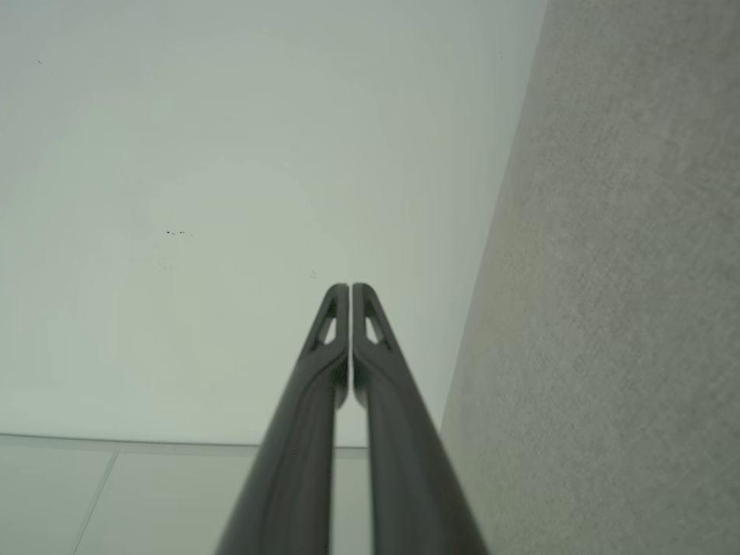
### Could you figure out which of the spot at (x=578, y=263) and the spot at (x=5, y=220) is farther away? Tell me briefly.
The spot at (x=5, y=220), I'd say.

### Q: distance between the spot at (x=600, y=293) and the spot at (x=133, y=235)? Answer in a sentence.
That's roughly 0.729 m.

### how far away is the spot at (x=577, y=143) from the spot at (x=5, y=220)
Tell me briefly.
About 0.919 m.

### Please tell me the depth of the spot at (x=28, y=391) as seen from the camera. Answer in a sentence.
I'd say 0.947 m.

